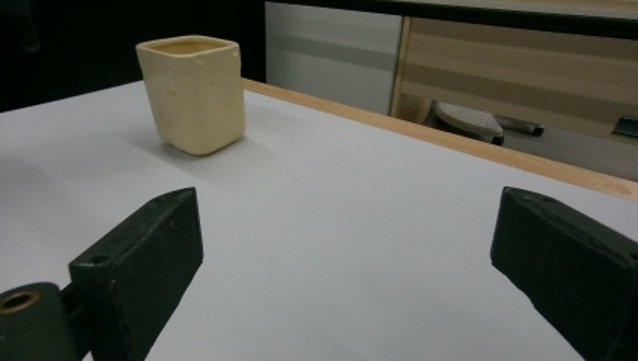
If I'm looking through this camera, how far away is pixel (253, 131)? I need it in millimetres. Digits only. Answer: 419
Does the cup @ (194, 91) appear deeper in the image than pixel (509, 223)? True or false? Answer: true
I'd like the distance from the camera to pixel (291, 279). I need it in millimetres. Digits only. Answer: 224
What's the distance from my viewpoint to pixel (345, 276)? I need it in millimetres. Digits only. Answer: 228
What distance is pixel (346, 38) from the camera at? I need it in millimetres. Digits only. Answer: 1485
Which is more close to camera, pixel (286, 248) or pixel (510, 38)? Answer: pixel (286, 248)
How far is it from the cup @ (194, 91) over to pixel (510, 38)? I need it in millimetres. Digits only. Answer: 1253
